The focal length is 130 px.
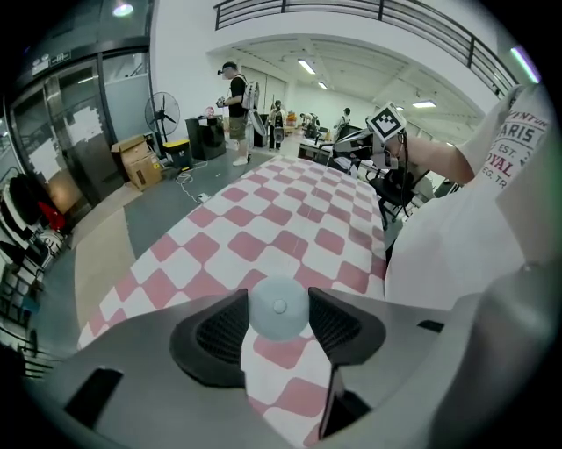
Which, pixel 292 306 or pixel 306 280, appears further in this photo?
pixel 306 280

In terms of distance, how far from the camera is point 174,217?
1.311 meters

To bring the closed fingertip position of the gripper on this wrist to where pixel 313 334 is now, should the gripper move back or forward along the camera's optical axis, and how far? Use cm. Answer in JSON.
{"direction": "forward", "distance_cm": 9.3}

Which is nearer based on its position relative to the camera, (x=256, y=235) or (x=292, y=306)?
(x=292, y=306)

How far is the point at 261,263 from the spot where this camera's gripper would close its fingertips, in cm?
19.0

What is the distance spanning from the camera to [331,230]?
0.385 meters

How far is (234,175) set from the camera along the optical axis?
2045 mm

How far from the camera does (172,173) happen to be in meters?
1.802

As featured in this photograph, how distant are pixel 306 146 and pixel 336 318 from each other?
8.360 ft

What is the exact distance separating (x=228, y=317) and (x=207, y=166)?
2.719 m

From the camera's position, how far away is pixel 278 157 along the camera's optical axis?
28.53 inches

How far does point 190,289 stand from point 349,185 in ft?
2.424

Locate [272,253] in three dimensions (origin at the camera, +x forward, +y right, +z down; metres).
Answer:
(0.314, -0.011, 0.066)

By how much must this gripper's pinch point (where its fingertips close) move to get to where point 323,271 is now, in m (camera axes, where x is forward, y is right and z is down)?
(0.184, 0.102, 0.055)

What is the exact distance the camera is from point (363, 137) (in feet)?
0.837

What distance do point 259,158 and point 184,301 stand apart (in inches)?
118.75

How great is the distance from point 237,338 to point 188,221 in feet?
1.218

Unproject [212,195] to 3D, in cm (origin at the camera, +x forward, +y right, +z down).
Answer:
(164.2, -85.5, -40.8)

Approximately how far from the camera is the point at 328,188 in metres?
0.546

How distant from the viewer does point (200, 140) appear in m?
2.028

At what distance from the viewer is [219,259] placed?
28.6 cm

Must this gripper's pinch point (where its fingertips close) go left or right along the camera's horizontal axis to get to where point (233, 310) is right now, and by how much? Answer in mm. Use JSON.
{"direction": "left", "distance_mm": 35}

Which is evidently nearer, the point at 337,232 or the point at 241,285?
the point at 241,285

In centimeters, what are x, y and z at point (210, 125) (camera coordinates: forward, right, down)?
(193.9, -122.6, -183.9)

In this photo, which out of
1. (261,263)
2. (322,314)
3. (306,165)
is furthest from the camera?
(306,165)

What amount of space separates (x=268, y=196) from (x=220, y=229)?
202mm

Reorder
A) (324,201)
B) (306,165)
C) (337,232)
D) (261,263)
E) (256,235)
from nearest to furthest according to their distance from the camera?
1. (261,263)
2. (256,235)
3. (337,232)
4. (324,201)
5. (306,165)
